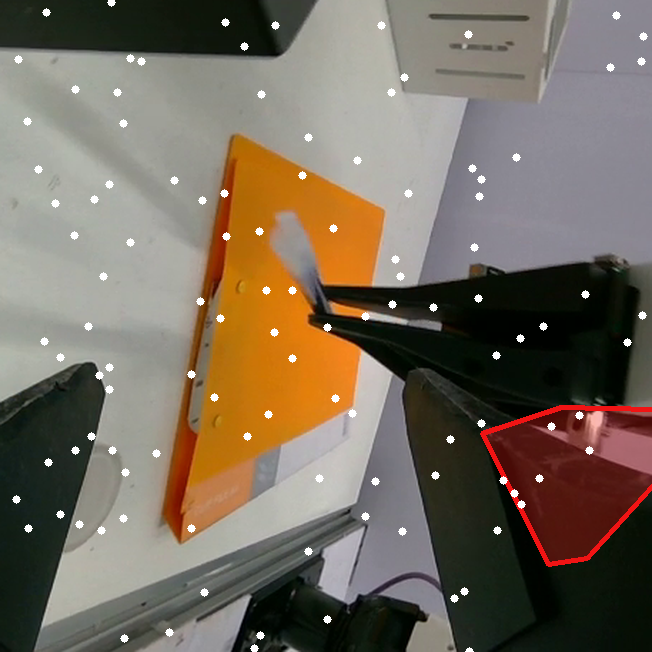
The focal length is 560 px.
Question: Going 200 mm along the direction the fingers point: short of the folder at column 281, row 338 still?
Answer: no

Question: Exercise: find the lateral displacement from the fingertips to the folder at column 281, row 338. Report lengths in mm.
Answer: Lining my fingers up with the folder at column 281, row 338 takes a sideways move of 13 mm to the right.

